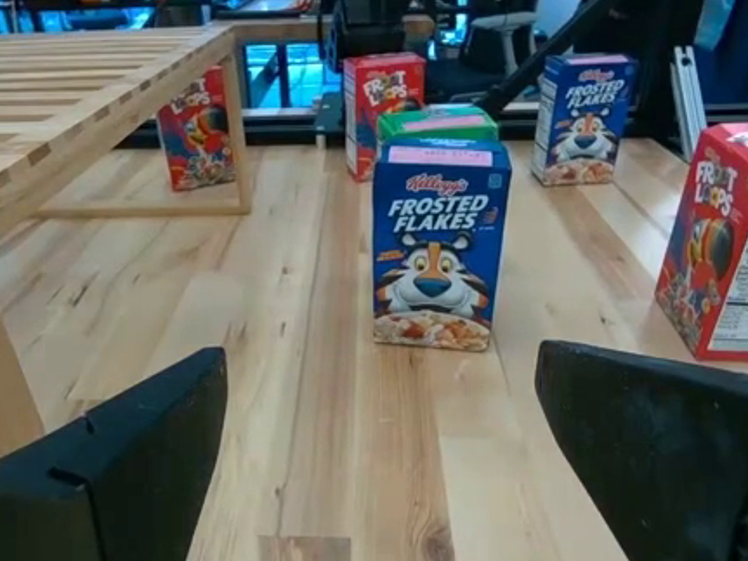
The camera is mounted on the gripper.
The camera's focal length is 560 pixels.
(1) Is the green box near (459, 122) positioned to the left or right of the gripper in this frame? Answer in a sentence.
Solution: The answer is right.
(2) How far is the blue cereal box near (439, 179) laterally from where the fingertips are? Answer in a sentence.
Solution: It comes to 52mm to the right.
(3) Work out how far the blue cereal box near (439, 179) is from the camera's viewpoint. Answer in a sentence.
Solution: It's 314mm away.
